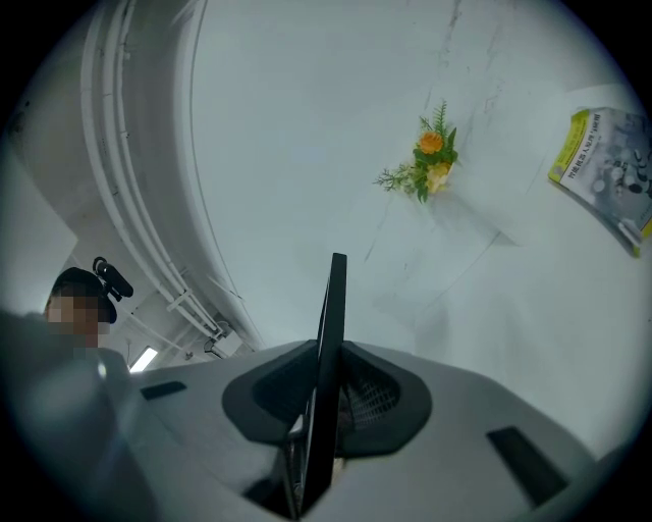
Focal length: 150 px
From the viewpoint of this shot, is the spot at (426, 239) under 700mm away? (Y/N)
Y.

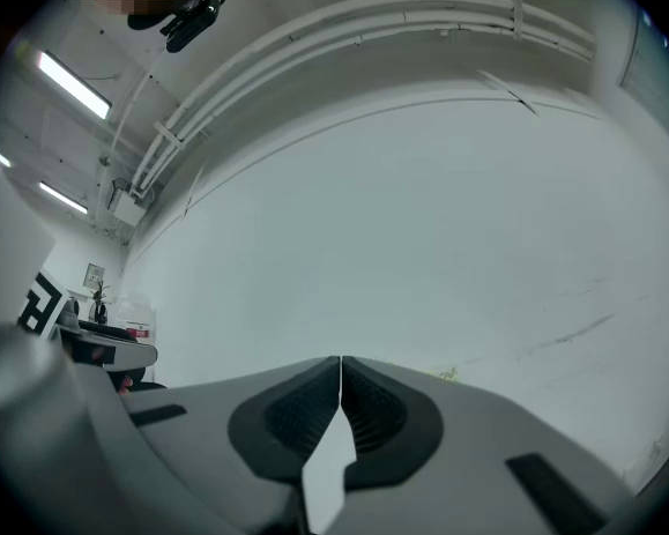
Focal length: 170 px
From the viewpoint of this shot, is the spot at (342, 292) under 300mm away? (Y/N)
N.

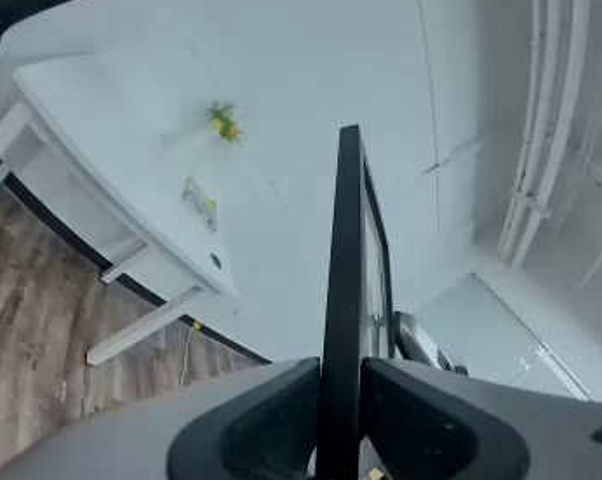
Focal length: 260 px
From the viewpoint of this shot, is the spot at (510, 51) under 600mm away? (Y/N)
N.

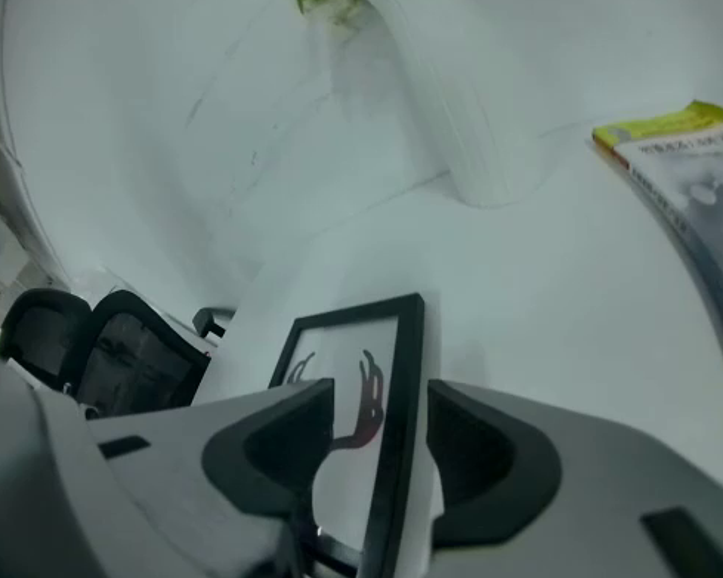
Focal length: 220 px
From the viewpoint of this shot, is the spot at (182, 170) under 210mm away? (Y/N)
N.

